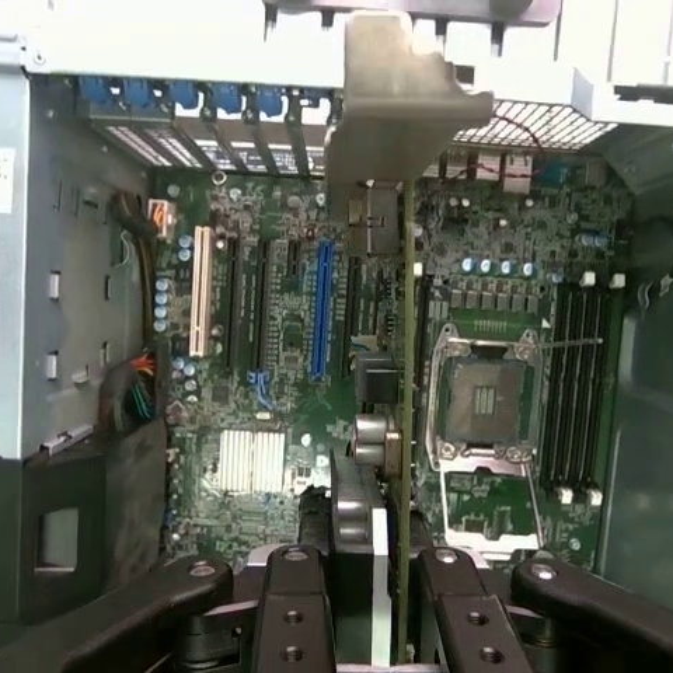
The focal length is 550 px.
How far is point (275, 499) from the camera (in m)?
0.387
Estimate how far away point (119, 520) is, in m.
0.291
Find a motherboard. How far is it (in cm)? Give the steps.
Position in the image: (271, 309)
Edges: (171, 358), (616, 362)
Size in the image = √((616 - 171)² + (362 - 358)²) = 445 px
Real size ≈ 30.6 cm
Distance from the camera = focal length × real size / size in the image = 550 × 30.6 / 445 = 37.8 cm
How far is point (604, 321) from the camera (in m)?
0.375
